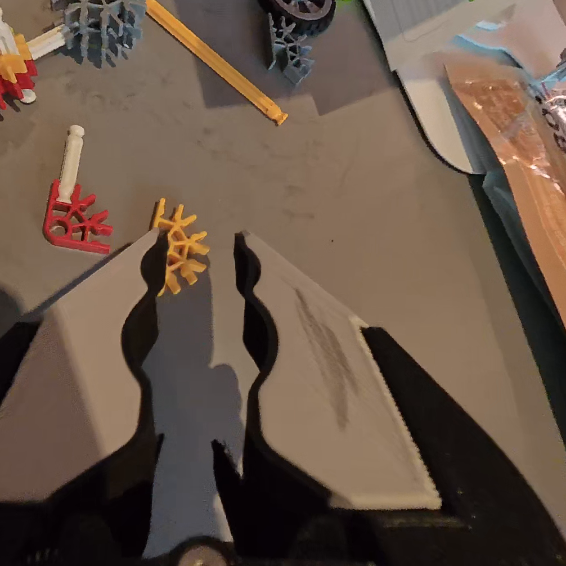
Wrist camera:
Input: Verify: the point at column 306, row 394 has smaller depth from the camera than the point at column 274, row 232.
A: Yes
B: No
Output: A
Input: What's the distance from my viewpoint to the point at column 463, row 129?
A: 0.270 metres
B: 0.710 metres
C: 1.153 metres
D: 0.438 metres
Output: A
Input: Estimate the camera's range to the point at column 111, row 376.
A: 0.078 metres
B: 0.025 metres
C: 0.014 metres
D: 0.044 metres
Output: A
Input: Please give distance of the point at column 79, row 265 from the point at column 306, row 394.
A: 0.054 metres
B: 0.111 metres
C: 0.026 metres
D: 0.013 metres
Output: B
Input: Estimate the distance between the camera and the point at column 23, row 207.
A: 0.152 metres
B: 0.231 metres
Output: A
